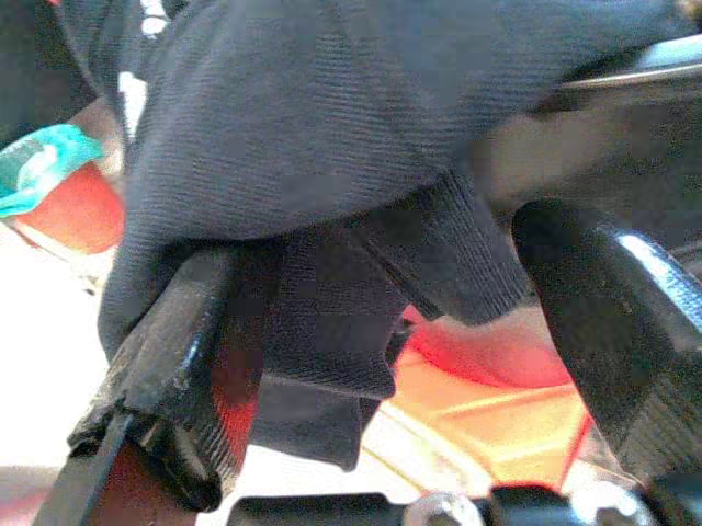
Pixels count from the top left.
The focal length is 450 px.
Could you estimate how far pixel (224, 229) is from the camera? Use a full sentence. Looking through the camera, pixel (224, 229) is about 72 mm away.
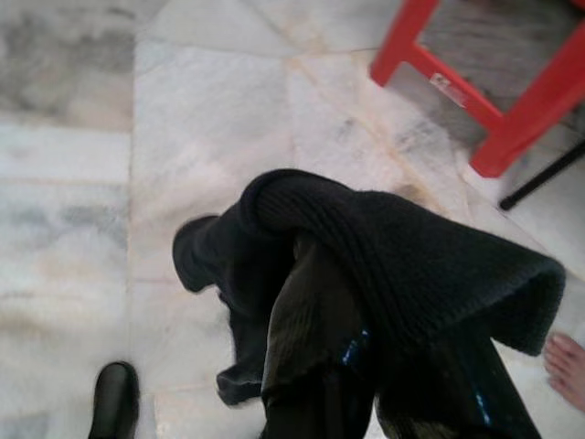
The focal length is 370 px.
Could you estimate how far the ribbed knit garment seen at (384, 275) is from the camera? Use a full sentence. Looking through the camera, the ribbed knit garment seen at (384, 275) is about 58 mm away.
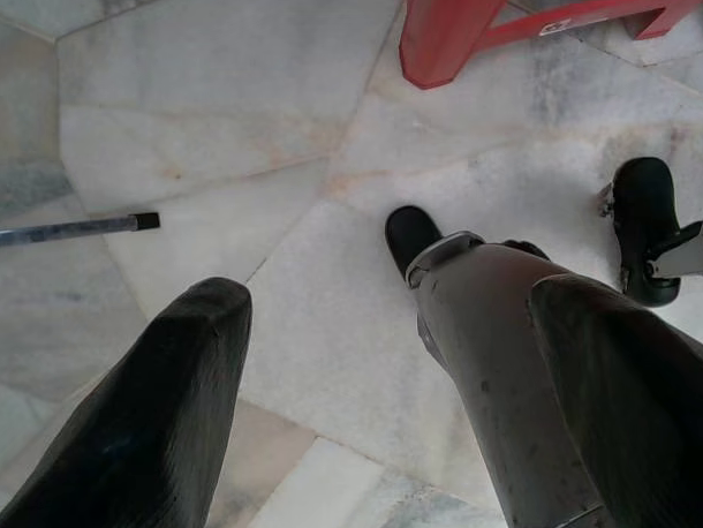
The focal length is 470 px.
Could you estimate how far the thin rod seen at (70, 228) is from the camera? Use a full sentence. Looking through the camera, the thin rod seen at (70, 228) is about 550 mm away.
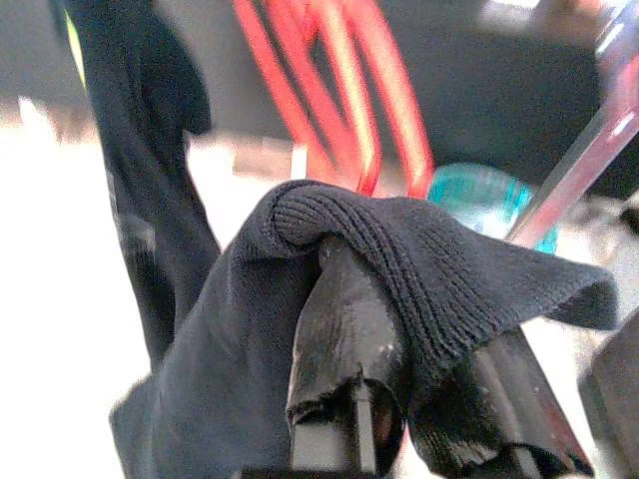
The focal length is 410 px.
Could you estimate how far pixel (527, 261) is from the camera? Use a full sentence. Looking through the camera, pixel (527, 261) is about 68 mm away.
